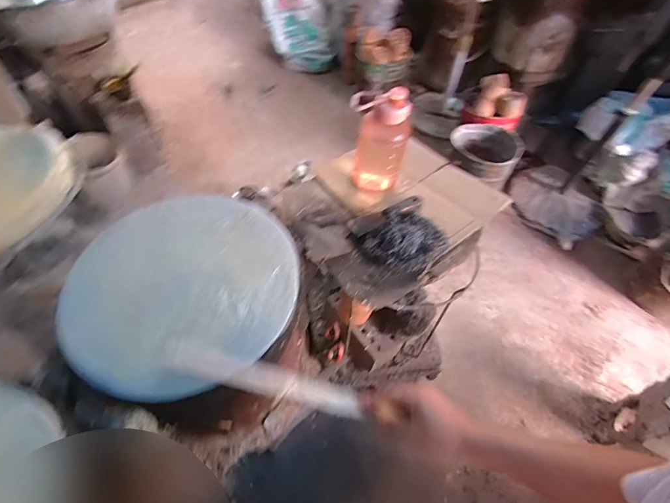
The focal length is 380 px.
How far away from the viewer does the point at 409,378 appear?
1180 mm

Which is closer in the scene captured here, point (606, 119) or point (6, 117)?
point (6, 117)

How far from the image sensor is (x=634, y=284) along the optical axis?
1598 mm

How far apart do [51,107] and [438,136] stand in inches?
84.56

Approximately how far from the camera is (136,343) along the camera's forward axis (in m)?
0.556

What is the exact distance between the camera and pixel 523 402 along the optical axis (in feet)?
4.461

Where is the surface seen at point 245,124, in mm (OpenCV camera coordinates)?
(-553, -773, 2335)

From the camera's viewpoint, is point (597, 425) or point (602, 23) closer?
point (597, 425)

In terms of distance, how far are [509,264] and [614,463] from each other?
1431 mm

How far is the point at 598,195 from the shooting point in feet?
6.209

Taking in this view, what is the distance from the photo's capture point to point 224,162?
79.32 inches

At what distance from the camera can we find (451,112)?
96.07 inches

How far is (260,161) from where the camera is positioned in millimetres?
2107

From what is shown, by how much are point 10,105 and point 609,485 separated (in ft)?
6.495

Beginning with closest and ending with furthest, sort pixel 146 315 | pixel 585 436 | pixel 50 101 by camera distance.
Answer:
1. pixel 146 315
2. pixel 585 436
3. pixel 50 101

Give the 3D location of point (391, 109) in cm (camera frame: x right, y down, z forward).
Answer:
(11.3, -28.8, 77.8)

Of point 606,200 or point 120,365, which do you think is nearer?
point 120,365

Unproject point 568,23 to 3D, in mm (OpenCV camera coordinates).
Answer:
(1154, -1128, 1919)

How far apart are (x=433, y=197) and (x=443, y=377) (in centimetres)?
76.2

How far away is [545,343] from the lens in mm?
1514

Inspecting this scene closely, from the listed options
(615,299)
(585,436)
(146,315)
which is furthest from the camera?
(615,299)

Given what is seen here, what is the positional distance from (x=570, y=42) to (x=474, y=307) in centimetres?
145.1

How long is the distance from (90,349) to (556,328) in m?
1.616
